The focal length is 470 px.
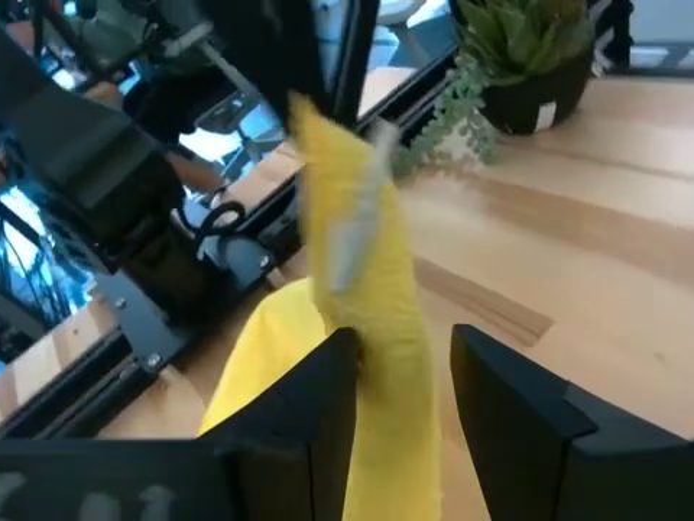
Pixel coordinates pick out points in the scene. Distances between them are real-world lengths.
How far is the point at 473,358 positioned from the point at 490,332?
0.192 m

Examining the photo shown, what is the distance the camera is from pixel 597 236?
0.283m

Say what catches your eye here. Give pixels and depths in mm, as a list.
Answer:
- yellow cloth [360, 290]: 104 mm

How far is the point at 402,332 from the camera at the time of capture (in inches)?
4.00

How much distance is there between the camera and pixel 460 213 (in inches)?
13.76

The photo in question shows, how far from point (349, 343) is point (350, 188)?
1.28 inches

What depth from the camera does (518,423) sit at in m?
0.069

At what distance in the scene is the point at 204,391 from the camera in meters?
0.332

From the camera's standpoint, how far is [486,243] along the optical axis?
0.317 metres

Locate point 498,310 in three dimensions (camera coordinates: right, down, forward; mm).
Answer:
(90, 30, 276)

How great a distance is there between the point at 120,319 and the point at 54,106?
0.610 feet

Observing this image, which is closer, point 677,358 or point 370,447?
point 370,447

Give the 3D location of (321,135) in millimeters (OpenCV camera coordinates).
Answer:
(-5, -26, 97)

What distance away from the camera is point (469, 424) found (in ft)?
0.299

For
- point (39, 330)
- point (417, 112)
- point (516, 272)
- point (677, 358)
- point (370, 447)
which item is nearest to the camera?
point (370, 447)

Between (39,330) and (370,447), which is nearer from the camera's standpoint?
(370,447)

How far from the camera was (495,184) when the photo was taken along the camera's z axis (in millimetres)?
357

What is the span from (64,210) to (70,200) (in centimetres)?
1.6
